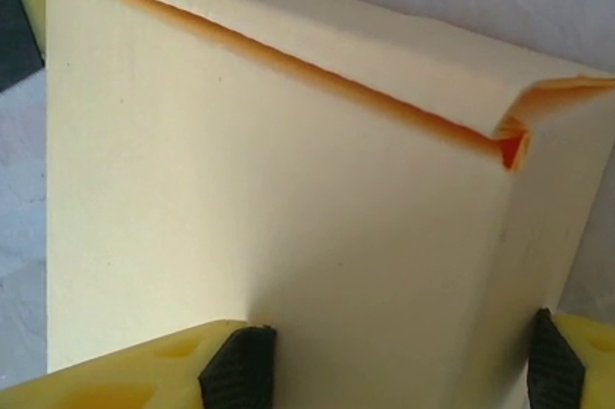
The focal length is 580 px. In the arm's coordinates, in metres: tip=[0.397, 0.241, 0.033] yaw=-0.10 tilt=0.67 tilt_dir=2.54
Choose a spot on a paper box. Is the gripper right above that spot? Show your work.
Paper box: at (287, 215)
Spot straight below the gripper: (392, 346)
Gap right in the image ≈ -0.007 m
Gap up in the image ≈ 0.024 m
Image right, in the arm's axes = (cos(yaw), sin(yaw)) = (cos(-0.10), sin(-0.10)) = (0.995, -0.100)
Image up, in the arm's axes = (-sin(yaw), cos(yaw)) = (0.100, 0.995)
Move = gap right × image right + gap up × image up = -0.007 × (0.995, -0.100) + 0.024 × (0.100, 0.995) = (-0.005, 0.025) m
New position = tip + move = (0.397, 0.241) + (-0.005, 0.025) = (0.392, 0.266) m
Length of the move = √((-0.005)² + 0.025²) = 0.025 m
Lined up (within 0.02 m)? 0.025 ≥ 0.02, so no
